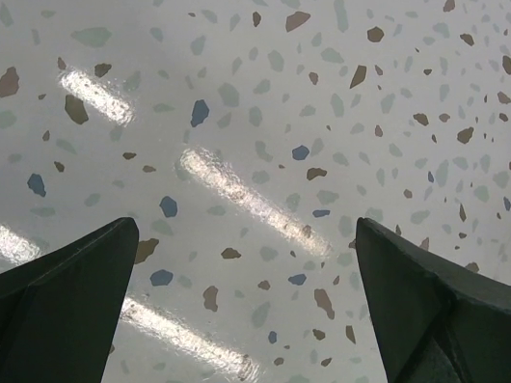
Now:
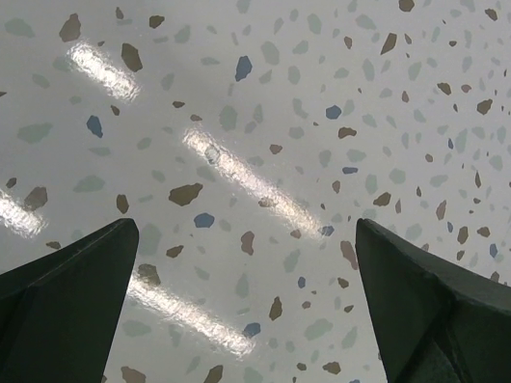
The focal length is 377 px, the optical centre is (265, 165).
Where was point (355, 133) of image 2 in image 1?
[325, 173]
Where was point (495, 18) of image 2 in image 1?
[471, 43]
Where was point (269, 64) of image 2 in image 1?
[228, 106]
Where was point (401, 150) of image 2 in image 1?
[377, 187]
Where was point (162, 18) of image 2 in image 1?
[109, 66]
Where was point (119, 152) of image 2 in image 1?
[64, 211]
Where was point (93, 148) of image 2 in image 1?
[35, 208]
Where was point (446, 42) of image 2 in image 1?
[421, 71]
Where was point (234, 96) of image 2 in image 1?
[191, 143]
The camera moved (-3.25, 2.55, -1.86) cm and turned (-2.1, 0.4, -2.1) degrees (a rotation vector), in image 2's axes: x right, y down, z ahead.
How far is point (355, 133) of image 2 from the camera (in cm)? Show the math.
Same point in image 1: (325, 173)
Lens distortion: small
With the camera's turn undone = (325, 173) rotated by (2.1, -0.4, 2.1) degrees = (322, 161)
Shift in x = 322 - 355 = -33 px
Pixels from centre = 322 - 265 = 57 px
Depth = (focal length * move right - pixels from centre * move ahead) / shift = (377 * (-3.25) - 57 * (-1.86)) / (-33) = (-1225.25 - (-106.02)) / (-33) = -1119.23 / (-33) = 33.9 cm
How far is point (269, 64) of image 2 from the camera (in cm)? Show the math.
Same point in image 1: (228, 106)
Lens distortion: small
With the camera's turn undone = (228, 106) rotated by (2.1, -0.4, 2.1) degrees = (228, 90)
Shift in x = 228 - 269 = -41 px
Pixels from centre = 228 - 265 = -37 px
Depth = (focal length * move right - pixels from centre * move ahead) / shift = (377 * (-3.25) - (-37) * (-1.86)) / (-41) = (-1225.25 - 68.82) / (-41) = -1294.07 / (-41) = 31.6 cm
